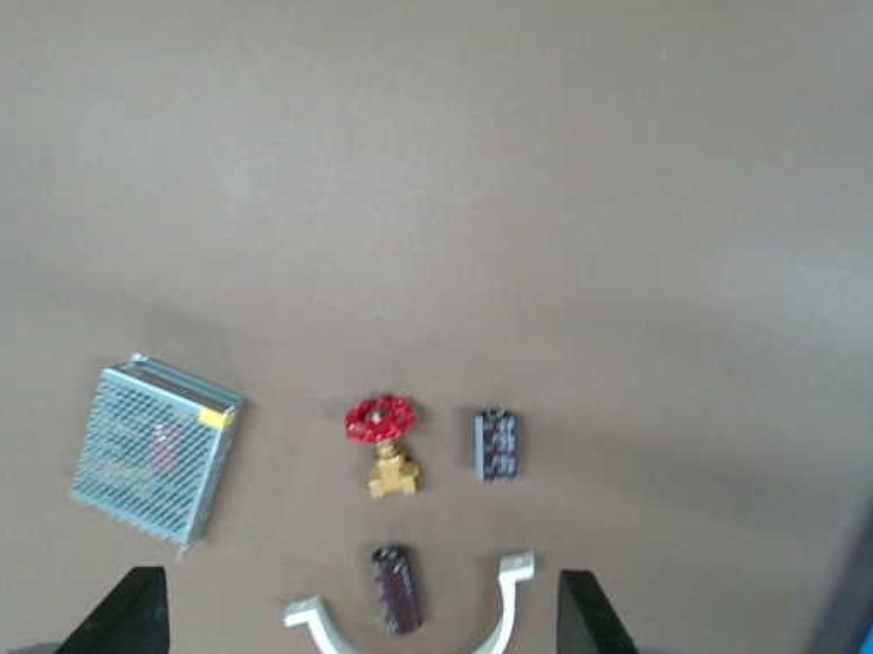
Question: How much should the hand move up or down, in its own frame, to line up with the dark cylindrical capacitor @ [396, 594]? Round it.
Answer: The TCP, moving up or down in the gripper's own frame to center on the dark cylindrical capacitor @ [396, 594], needs to go 15 centimetres down.

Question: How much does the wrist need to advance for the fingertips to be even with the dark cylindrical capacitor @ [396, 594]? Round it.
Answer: The dark cylindrical capacitor @ [396, 594] is 33 centimetres ahead.

